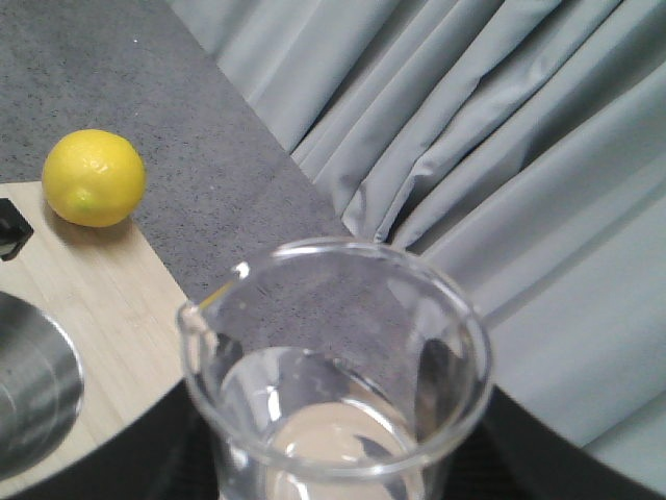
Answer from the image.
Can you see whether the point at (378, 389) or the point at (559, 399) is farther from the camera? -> point at (559, 399)
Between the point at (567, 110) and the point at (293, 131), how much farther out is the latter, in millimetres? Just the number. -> 186
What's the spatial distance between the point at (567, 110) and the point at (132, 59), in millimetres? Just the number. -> 510
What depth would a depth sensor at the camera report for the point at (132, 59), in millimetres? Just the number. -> 629
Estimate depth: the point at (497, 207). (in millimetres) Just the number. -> 591
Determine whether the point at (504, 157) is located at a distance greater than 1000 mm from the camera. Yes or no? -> No
